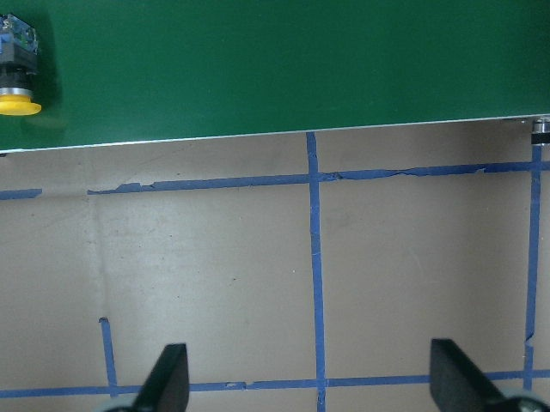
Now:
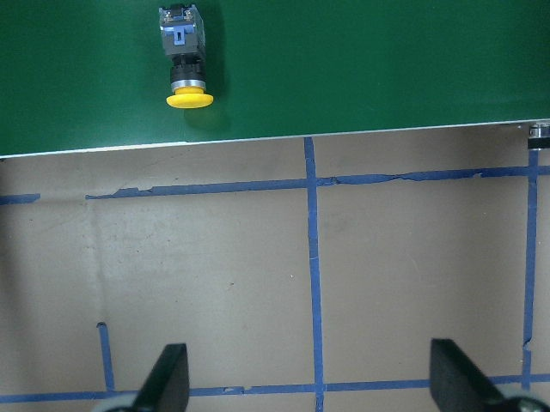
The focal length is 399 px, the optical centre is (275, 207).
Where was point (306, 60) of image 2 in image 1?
[308, 54]
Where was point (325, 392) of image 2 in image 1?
[326, 387]
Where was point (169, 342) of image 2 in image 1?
[170, 340]
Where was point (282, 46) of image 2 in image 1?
[284, 40]
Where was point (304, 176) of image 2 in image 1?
[307, 171]
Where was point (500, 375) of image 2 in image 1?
[502, 371]
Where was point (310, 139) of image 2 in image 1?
[312, 134]
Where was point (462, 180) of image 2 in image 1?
[465, 175]
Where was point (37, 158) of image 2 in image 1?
[38, 153]
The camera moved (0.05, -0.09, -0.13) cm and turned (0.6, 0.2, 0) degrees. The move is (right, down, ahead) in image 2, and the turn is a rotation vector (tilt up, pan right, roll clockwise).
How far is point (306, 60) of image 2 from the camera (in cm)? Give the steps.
Same point in image 1: (308, 54)
Lens distortion: small
With the camera's turn undone = (308, 54) rotated by (-0.6, -0.2, 0) degrees = (306, 59)
Shift in y = 59 − 60 = -1 px, too small to triangulate
Estimated depth ≈ 34.9 cm
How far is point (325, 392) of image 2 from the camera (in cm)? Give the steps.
Same point in image 1: (326, 387)
Lens distortion: small
With the camera's turn undone = (326, 387) rotated by (-0.6, -0.2, 0) degrees = (325, 392)
Shift in x = 325 − 325 = 0 px, too small to triangulate
Estimated depth ≈ 46.7 cm
